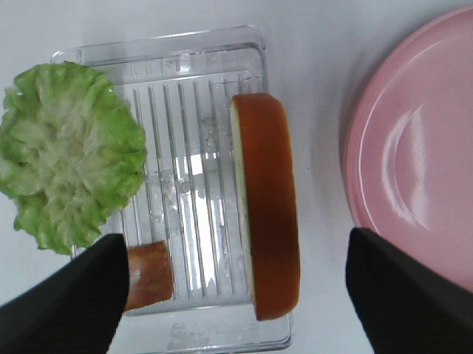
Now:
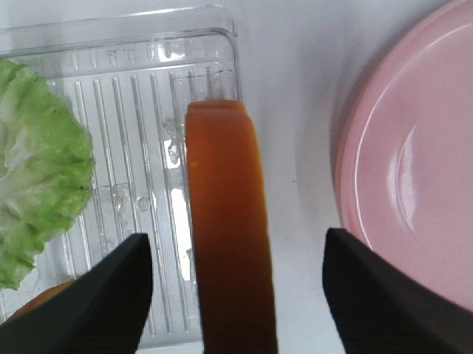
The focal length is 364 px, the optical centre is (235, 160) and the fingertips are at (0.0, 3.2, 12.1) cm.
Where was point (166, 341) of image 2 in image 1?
[201, 305]
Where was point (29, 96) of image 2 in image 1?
[101, 98]
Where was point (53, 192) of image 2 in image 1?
[115, 175]
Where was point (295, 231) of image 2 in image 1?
[310, 210]
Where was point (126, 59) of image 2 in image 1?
[174, 69]
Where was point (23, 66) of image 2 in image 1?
[100, 74]
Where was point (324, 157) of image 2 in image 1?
[333, 147]
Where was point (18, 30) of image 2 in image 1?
[90, 47]
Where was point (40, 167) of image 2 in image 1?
[106, 154]
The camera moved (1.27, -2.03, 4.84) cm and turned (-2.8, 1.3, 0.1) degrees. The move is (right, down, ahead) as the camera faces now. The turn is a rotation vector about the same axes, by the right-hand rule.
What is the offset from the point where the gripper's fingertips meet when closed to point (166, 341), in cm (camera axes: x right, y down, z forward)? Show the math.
In image 1: (201, 305)
Lens distortion: small
With the camera's turn undone = (201, 305) rotated by (2.8, -1.3, -0.1) degrees = (194, 285)
Disparity in y = 285 − 341 = -56 px
Pixels from centre = 285 − 160 = 125 px
Depth = (focal length × move down − pixels from centre × move ahead) ÷ disparity = (364 × (-2.03) − 125 × 4.84) ÷ (-56) = (-738.92 − 605) ÷ (-56) = -1343.92 ÷ (-56) = 24.0 cm
Right of the camera = (x − centre x) × depth ÷ focal length = (166 − 235) × 24.0 ÷ 364 = -4.5 cm
Down from the camera = (y − centre y) × depth ÷ focal length = (341 − 160) × 24.0 ÷ 364 = 11.9 cm
Offset = (right, down, depth) − fingertips = (-4.5, 11.9, 24.0) − (0.0, 3.2, 12.1) = (-4.5, 8.7, 11.9) cm
Would the fingertips close on that exact spot? no
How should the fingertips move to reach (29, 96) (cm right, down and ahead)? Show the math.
In image 1: (101, 98)
Lens distortion: small
With the camera's turn undone = (101, 98) rotated by (2.8, -1.3, -0.1) degrees = (90, 79)
Disparity in x = 90 − 29 = 61 px
Pixels from centre = 90 − 235 = -145 px
Depth = (focal length × move right − pixels from centre × move ahead) ÷ disparity = (364 × 1.27 − (-145) × 4.84) ÷ 61 = (462.28 − (-701.8)) ÷ 61 = 1164.08 ÷ 61 = 19.1 cm
Right of the camera ≈ -10.7 cm
Down from the camera ≈ -3.3 cm
Offset = (right, down, depth) − fingertips = (-10.7, -3.3, 19.1) − (0.0, 3.2, 12.1) = (-10.7, -6.5, 7.0) cm
Would the fingertips close on that exact spot? no
